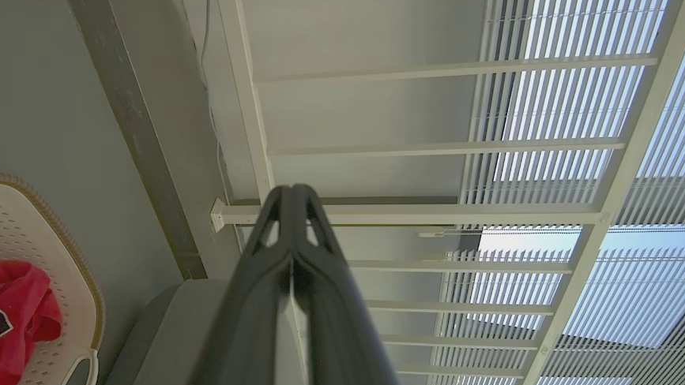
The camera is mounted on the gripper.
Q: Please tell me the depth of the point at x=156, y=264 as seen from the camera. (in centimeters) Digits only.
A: 85.8
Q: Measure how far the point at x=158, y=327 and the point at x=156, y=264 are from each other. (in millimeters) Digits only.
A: 216
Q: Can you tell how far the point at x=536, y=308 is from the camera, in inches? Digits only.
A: 48.3
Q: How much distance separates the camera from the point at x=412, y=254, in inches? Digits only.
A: 49.8
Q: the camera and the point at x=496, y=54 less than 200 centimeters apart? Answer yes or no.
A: yes
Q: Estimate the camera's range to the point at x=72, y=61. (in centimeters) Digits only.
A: 57.5
